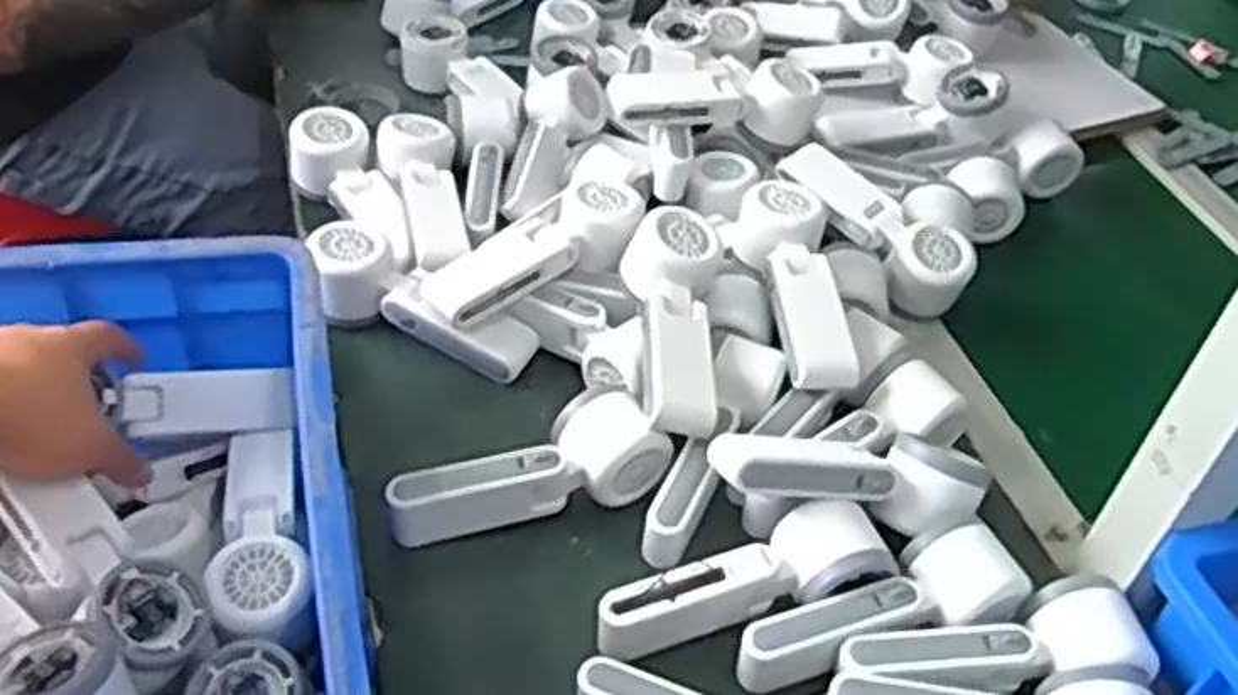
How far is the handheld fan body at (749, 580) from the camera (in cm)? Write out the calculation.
Edges: (597, 625), (880, 534)
True size: about 16.7 cm
Size in pixels = sqrt((880 - 597)^2 + (625 - 534)^2) = 297 px
Focal length: about 1120 px
Depth = focal length * true size / size in pixels = 1120 * 16.7 / 297 = 63.0 cm
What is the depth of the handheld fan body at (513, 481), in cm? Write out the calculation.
Edges: (397, 542), (666, 434)
True size: about 17.4 cm
Size in pixels = sqrt((666 - 397)^2 + (542 - 434)^2) = 290 px
Depth = focal length * true size / size in pixels = 1120 * 17.4 / 290 = 67.2 cm
